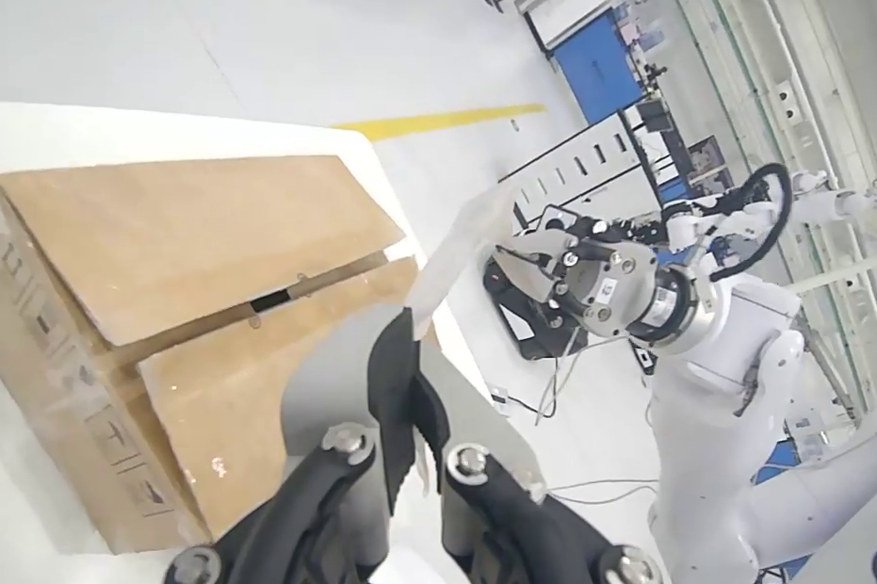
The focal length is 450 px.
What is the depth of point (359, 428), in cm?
9.4
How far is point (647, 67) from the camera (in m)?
5.46
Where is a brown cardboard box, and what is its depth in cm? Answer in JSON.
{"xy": [147, 310], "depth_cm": 24.9}
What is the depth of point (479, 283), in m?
2.44
